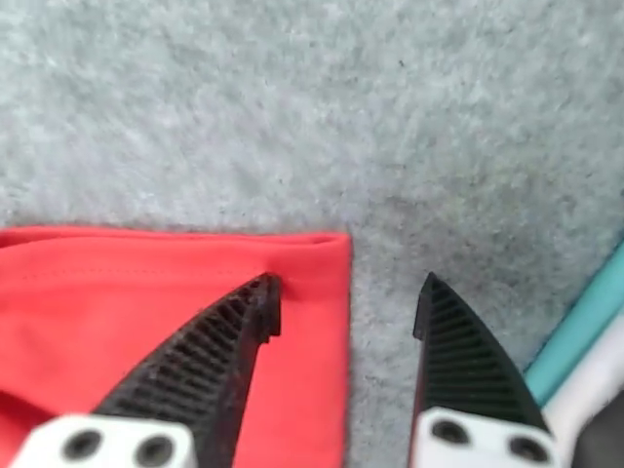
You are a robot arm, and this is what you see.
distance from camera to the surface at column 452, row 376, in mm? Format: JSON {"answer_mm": 90}
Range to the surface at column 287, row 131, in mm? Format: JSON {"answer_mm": 111}
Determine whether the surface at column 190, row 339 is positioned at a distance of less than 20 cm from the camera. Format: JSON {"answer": true}
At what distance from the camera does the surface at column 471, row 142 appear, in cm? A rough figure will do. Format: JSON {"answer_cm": 11}
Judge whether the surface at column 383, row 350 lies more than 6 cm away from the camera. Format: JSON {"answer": true}
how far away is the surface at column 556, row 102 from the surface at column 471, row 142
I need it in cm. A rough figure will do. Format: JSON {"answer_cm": 2}
